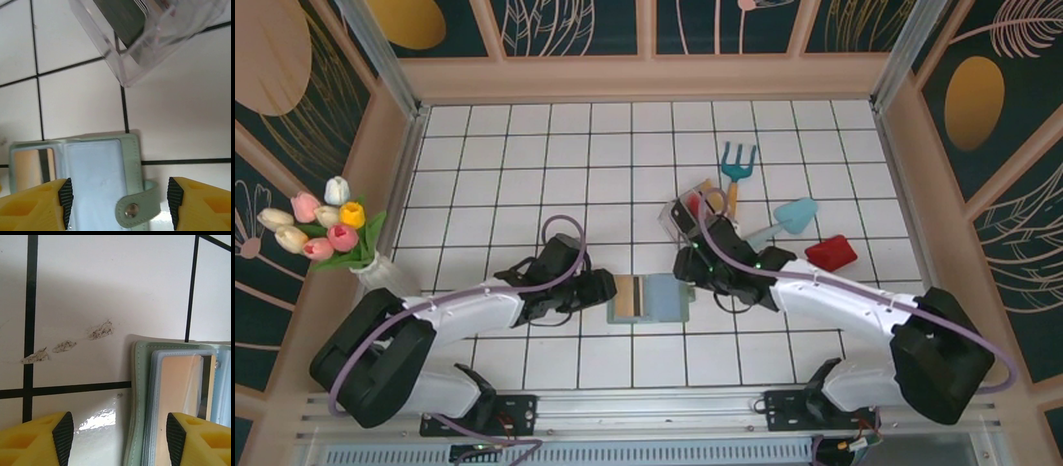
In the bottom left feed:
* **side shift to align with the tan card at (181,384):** right: 1.5 inches
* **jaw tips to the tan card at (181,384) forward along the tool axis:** 1.2 inches
